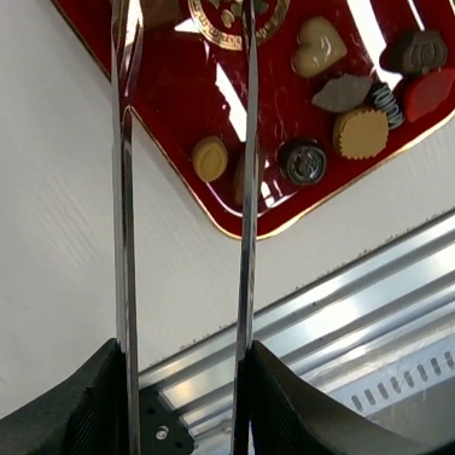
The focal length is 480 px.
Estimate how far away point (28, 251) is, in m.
0.312
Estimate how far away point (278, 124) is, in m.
0.279
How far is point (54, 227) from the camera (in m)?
0.305
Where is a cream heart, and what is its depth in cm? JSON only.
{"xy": [318, 46], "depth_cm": 25.1}
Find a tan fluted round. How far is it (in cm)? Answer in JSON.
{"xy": [362, 133], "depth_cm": 26.4}
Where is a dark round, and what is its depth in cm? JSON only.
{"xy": [302, 161], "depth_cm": 27.5}
